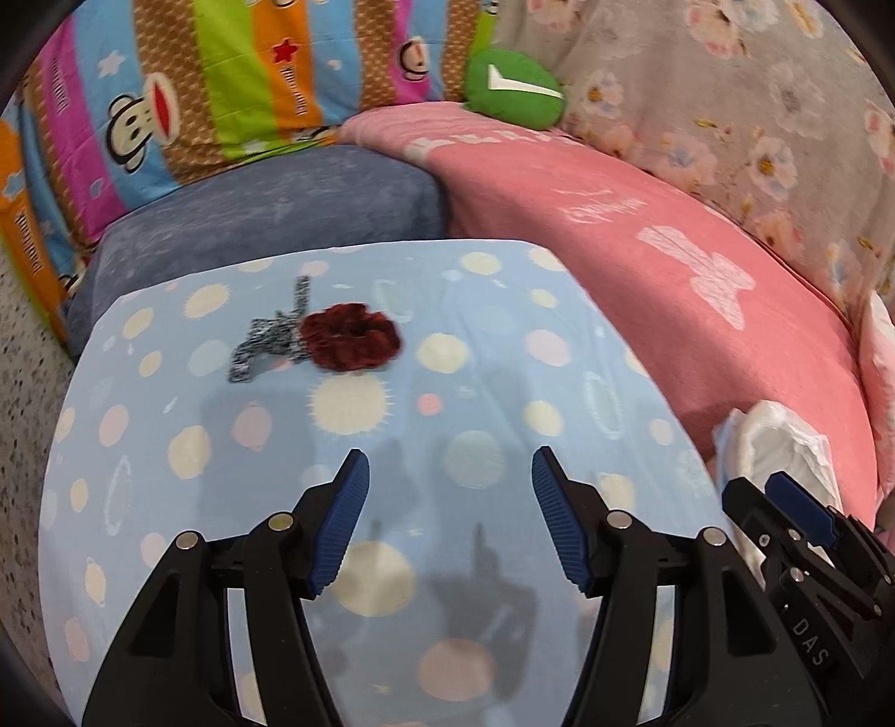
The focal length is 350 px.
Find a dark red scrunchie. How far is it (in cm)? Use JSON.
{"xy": [346, 336], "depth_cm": 28.0}
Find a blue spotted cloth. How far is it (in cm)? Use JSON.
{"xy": [452, 617], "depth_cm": 17.3}
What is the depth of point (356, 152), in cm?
72.1
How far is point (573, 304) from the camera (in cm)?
38.9
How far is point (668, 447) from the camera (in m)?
0.269
